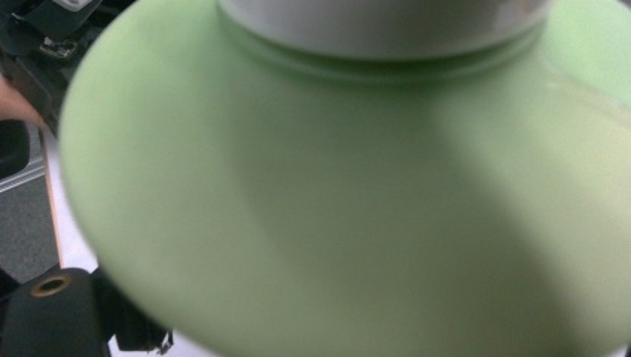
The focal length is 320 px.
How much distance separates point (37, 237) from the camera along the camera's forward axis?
109.6 centimetres

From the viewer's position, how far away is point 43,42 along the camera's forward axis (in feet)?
0.741

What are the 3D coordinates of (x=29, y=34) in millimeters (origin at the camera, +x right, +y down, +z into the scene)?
(-192, -96, 217)

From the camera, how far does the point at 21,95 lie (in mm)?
231

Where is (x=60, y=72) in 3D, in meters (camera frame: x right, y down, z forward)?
(-0.183, -0.076, 0.231)

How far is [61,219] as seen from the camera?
9.37 inches

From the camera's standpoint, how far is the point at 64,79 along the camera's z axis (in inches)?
9.14

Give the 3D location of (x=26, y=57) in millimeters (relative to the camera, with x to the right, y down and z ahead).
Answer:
(-195, -82, 217)

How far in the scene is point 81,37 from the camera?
246 mm

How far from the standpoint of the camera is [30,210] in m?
1.155

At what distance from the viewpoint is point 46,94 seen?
0.222 meters

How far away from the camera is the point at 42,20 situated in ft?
0.709
